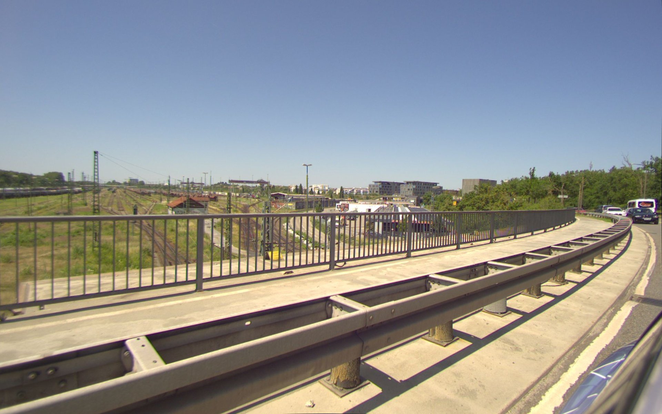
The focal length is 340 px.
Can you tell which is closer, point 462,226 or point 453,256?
point 453,256

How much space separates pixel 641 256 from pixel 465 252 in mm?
5188

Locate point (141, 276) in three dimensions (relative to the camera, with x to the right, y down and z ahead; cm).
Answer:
(-1886, 720, 3485)

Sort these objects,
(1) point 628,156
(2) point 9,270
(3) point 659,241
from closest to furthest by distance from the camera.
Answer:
(3) point 659,241
(2) point 9,270
(1) point 628,156

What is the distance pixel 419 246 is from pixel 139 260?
43907 millimetres

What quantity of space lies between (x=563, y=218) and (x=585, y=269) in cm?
1449

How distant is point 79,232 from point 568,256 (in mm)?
81238

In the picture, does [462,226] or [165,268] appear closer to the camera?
[462,226]

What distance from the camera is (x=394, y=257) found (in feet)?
24.6

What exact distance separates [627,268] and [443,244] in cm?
396

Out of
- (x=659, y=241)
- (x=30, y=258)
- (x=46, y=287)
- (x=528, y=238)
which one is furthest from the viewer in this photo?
(x=30, y=258)

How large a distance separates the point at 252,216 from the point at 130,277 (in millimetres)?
34696

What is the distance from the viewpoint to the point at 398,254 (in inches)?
311

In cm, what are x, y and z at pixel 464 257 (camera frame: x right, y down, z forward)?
(315, 120, 781)

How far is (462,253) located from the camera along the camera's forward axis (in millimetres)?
8338

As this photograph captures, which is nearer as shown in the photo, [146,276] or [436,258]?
[436,258]

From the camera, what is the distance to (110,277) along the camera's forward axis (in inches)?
1270

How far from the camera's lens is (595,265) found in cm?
755

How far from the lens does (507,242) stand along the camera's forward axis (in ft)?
35.5

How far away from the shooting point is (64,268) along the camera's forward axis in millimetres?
38198

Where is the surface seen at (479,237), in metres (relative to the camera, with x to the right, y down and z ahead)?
(5.34, 1.15, 11.94)

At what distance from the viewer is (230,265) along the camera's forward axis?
41.4 m

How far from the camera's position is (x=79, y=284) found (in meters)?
33.1
